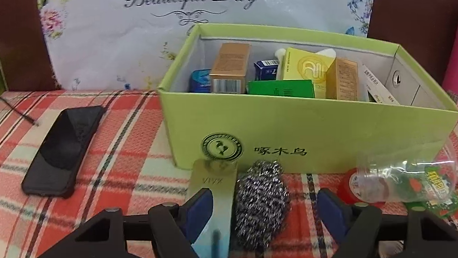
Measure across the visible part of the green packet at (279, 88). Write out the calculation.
Physical span ≈ 6.0 cm
Edges: (247, 88), (313, 88)
Span in the image = 313 - 247 = 66 px
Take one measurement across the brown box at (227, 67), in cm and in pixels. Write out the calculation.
Physical span ≈ 3.1 cm
Edges: (212, 66), (246, 70)
Span in the image = √((246 - 212)² + (70 - 66)²) = 34 px
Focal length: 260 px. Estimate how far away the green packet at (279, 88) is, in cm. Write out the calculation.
Depth = focal length × physical span / span in the image = 260 × 6.0 / 66 = 23.6 cm
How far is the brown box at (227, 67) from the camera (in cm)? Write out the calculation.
Depth = focal length × physical span / span in the image = 260 × 3.1 / 34 = 23.7 cm
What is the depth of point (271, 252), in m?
0.18
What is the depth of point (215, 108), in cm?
19.1
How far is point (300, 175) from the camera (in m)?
0.24
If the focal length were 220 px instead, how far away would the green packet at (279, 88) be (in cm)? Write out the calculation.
Depth = focal length × physical span / span in the image = 220 × 6.0 / 66 = 20.0 cm
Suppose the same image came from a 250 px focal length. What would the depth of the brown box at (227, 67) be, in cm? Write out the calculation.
Depth = focal length × physical span / span in the image = 250 × 3.1 / 34 = 22.8 cm
